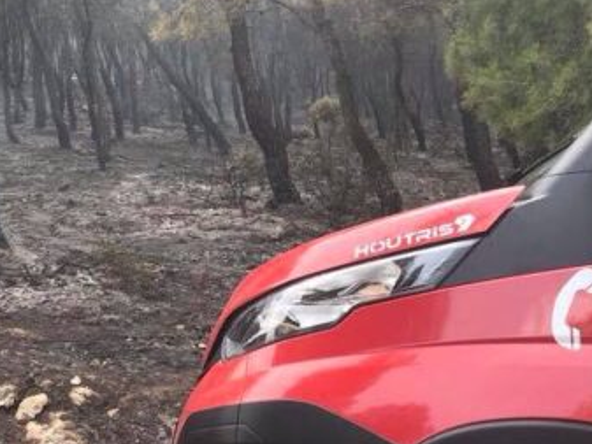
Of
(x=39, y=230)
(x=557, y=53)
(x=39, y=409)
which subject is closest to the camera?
(x=39, y=409)

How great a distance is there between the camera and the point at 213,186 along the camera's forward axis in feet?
71.2

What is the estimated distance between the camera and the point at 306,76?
39304mm

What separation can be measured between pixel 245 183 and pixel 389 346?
18.2 metres

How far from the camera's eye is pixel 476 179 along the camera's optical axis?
23398 mm

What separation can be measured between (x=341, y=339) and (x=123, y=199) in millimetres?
17546

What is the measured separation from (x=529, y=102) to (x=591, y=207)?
10191 mm

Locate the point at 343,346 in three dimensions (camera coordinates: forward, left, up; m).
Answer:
(2.32, -0.11, -0.29)

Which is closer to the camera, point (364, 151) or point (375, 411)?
point (375, 411)

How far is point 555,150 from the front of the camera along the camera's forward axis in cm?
261

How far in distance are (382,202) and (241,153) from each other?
5.30 metres

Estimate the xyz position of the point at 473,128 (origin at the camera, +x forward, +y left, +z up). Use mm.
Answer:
(20555, -3586, 1880)

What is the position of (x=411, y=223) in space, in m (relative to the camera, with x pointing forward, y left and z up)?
(2.45, -0.28, 0.00)

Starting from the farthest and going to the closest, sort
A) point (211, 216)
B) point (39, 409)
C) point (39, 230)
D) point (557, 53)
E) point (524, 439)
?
point (211, 216)
point (39, 230)
point (557, 53)
point (39, 409)
point (524, 439)

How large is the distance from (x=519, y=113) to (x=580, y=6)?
142 cm

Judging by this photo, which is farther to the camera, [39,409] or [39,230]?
[39,230]

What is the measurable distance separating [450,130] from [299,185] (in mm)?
20237

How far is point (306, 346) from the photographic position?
238 cm

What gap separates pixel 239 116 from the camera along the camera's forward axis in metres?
35.8

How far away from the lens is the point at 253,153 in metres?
21.7

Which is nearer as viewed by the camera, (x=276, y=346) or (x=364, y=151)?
(x=276, y=346)

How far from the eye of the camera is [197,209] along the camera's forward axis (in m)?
19.0

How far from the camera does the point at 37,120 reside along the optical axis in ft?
103
